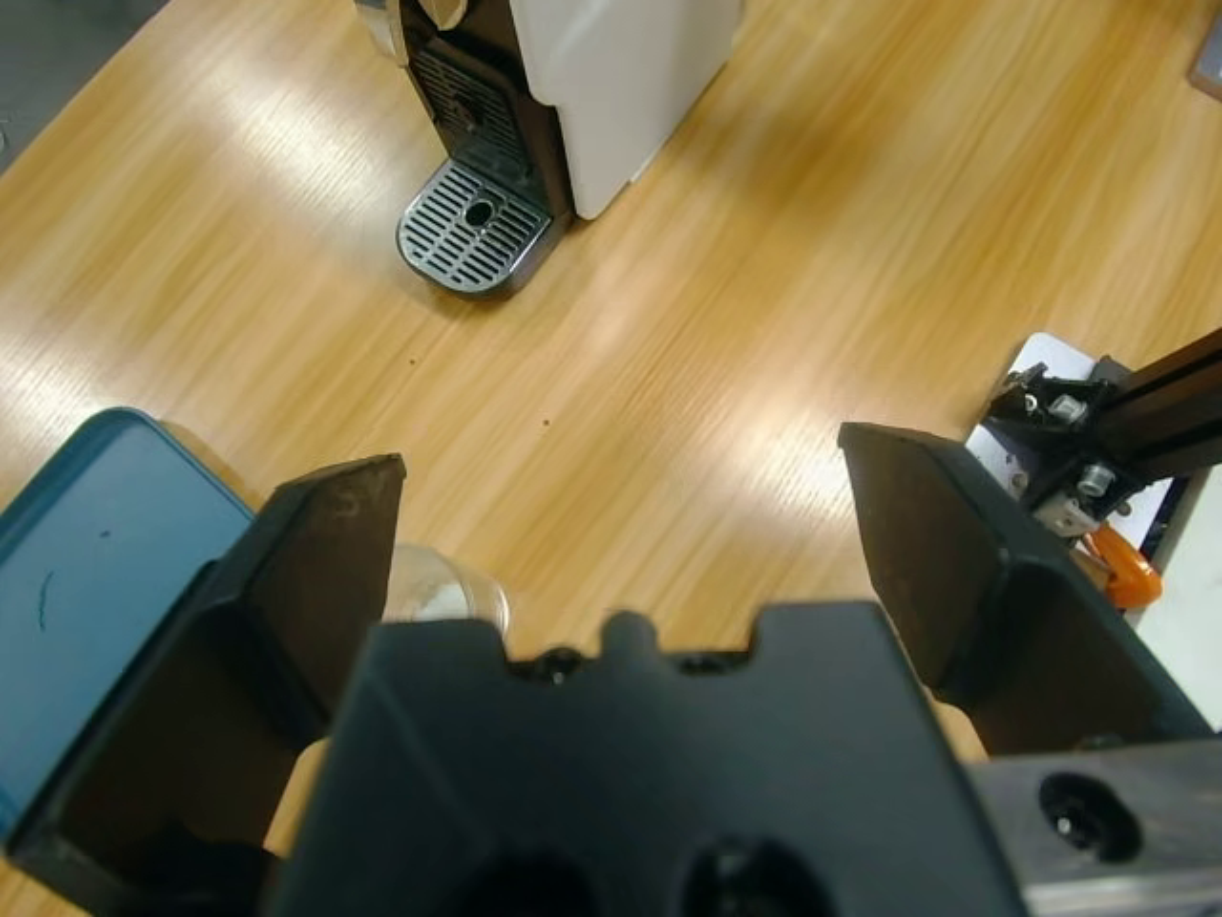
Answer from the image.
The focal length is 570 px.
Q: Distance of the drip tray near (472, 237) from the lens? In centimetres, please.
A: About 35.1cm.
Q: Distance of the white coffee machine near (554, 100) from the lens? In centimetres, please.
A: About 27.2cm.
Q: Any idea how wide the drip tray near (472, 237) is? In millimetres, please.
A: About 88mm.
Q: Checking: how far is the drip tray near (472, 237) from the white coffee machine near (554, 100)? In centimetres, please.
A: About 10.4cm.
